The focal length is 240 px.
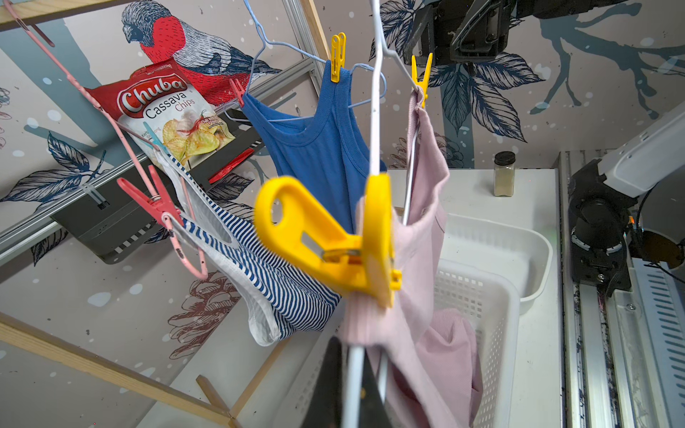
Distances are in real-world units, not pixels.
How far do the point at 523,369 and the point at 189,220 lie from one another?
0.501 m

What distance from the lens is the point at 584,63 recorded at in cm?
55.1

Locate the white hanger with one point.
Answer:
(375, 122)

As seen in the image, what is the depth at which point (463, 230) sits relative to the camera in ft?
1.847

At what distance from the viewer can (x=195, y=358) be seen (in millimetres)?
606

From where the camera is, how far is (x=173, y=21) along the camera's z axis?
22.28 inches

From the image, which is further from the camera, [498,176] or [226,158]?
[498,176]

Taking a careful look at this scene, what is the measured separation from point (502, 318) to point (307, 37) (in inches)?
36.29

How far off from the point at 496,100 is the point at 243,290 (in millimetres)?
782

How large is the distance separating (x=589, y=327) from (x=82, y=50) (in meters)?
1.005

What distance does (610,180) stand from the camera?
36.8 centimetres

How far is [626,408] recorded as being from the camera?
306 millimetres

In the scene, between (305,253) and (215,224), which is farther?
(215,224)

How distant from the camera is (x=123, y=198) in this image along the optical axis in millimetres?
481

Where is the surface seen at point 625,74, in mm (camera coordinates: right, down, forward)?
(629, -278, 530)

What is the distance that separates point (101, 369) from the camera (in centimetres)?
29.7

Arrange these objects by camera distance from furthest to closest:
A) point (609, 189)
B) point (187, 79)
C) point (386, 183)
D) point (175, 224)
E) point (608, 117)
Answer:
1. point (608, 117)
2. point (187, 79)
3. point (609, 189)
4. point (175, 224)
5. point (386, 183)

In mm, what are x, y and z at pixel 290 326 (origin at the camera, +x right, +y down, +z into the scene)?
(-76, 165, 363)
